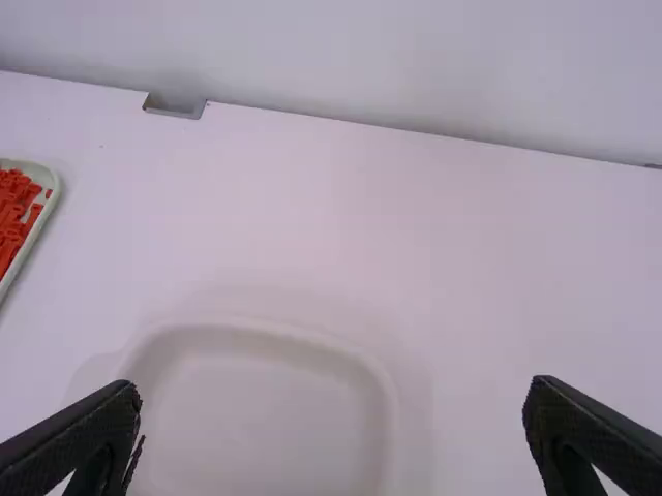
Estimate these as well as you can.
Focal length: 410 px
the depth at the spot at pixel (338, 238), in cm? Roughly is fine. Approximately 38 centimeters.
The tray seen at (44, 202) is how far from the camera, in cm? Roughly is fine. 37 centimeters.
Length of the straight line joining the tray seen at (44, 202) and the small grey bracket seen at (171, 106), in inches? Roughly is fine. The distance is about 7 inches.
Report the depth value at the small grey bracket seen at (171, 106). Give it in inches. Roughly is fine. Looks like 18 inches.
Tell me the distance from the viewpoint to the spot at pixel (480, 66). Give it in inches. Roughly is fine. The depth is 16 inches.
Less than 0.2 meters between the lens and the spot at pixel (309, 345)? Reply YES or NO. NO
